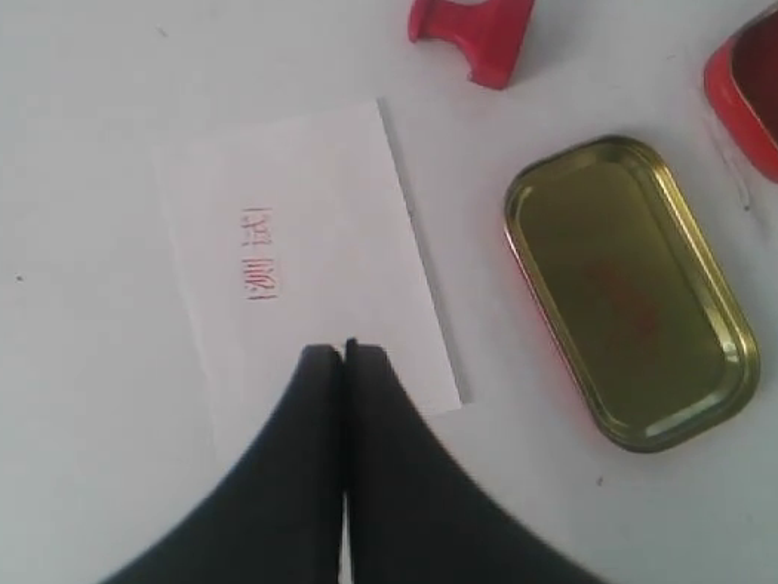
<question>Quick check: width of the gold tin lid?</question>
<answer>8 cm</answer>
<question>how long is the thing, the gold tin lid</question>
<answer>14 cm</answer>
<question>Calculate the distance from the gold tin lid located at (x=652, y=334) to the white paper located at (x=297, y=248).</question>
<answer>17 cm</answer>
